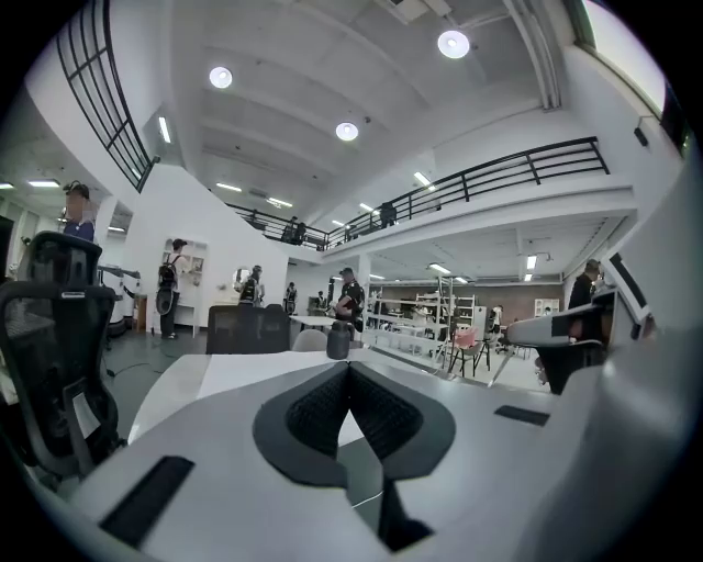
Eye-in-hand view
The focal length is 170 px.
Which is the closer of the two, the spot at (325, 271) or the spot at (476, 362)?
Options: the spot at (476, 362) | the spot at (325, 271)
the spot at (476, 362)

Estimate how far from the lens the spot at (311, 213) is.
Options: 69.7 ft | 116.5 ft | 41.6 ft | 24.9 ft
24.9 ft

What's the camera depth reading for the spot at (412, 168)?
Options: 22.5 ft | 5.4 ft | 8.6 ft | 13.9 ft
13.9 ft

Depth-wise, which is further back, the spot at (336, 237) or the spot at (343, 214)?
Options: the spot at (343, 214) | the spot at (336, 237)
the spot at (343, 214)

